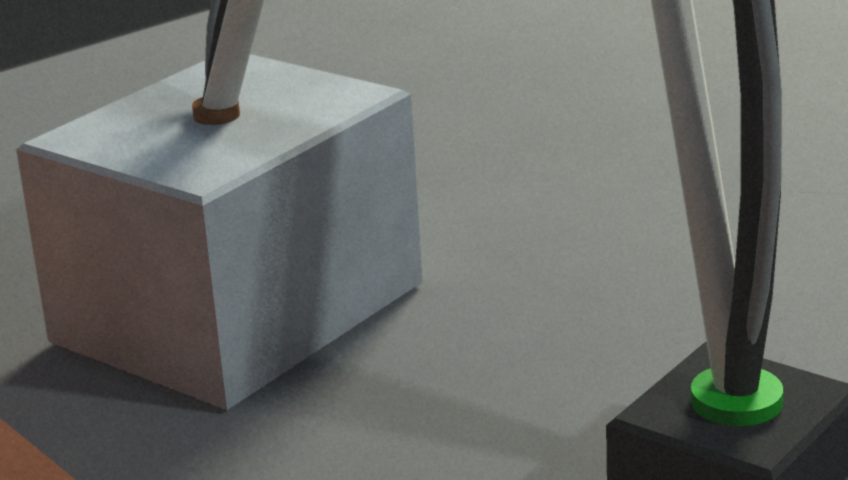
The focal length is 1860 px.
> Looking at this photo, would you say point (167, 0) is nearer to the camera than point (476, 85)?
No
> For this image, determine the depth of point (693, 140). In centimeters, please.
I'd say 55.6 centimeters.
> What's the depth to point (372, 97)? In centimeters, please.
Roughly 66.7 centimeters from the viewpoint.
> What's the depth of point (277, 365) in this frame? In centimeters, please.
Its depth is about 64.7 centimeters.
